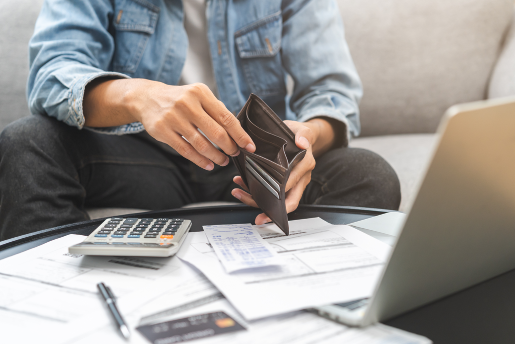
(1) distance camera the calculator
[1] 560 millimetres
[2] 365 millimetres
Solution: [1] 560 millimetres
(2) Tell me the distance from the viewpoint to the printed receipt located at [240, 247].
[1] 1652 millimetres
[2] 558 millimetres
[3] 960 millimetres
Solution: [2] 558 millimetres
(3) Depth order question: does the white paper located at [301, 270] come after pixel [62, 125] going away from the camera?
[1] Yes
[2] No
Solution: [2] No
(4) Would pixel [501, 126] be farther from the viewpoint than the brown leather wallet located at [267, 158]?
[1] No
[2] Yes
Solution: [1] No
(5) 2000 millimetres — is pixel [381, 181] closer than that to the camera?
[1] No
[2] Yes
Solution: [2] Yes
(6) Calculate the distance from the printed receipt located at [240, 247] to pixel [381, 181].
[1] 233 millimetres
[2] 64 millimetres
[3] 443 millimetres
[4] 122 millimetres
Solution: [3] 443 millimetres
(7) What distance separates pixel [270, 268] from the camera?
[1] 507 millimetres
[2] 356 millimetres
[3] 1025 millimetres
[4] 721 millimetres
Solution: [1] 507 millimetres
